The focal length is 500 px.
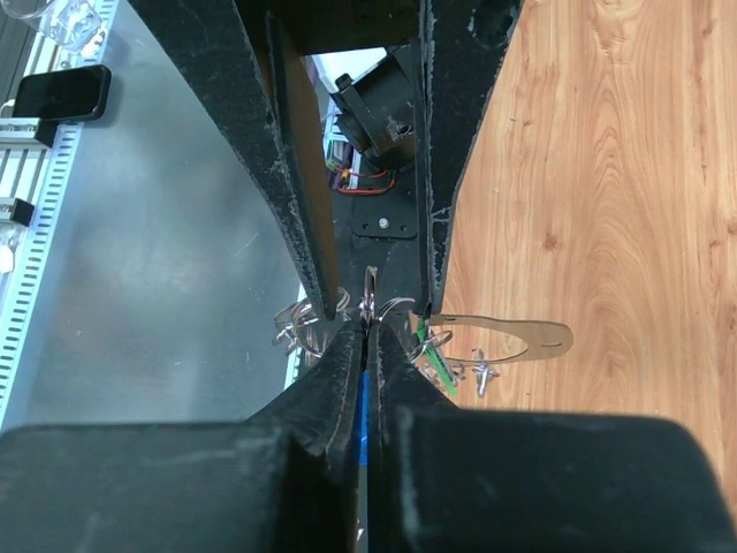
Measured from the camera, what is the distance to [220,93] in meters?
0.093

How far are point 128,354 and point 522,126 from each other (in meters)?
0.492

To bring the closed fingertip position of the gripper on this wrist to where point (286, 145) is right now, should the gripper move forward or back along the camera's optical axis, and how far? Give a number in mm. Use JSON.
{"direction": "back", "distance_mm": 46}

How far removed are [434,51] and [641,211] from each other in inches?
17.80

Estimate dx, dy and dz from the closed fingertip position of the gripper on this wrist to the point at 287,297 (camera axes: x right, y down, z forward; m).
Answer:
(-0.078, 0.005, 0.371)

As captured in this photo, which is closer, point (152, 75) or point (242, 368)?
point (242, 368)

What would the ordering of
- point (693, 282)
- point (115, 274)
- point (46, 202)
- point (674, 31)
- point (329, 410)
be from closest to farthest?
point (329, 410) < point (693, 282) < point (674, 31) < point (115, 274) < point (46, 202)

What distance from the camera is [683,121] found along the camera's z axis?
1.570ft

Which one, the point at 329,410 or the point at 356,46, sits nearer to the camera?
the point at 329,410

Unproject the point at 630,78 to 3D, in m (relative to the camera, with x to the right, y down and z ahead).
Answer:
(0.267, -0.201, 0.500)

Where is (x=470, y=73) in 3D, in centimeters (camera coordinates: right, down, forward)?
(1.9, -3.8, 9.2)

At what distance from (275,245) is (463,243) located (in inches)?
7.88

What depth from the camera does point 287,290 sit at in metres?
0.522

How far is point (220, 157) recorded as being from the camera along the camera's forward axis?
22.89 inches

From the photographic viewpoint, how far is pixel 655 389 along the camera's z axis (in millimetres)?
429

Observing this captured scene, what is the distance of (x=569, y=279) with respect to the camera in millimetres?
467

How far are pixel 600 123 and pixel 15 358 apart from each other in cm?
70.2

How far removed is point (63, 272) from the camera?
591 millimetres

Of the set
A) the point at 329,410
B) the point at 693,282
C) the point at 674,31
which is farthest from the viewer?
the point at 674,31

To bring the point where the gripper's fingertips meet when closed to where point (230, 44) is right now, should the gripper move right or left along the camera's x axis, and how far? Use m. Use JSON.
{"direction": "left", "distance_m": 0.017}

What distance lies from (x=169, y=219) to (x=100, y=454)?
589 mm

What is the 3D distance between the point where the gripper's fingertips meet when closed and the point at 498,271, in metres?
0.360

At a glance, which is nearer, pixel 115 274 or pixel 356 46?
pixel 356 46

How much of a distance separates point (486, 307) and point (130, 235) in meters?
0.418

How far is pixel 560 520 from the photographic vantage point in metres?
0.030

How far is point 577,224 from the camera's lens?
0.477 metres

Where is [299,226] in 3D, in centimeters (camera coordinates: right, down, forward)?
(-1.6, -1.2, 11.5)
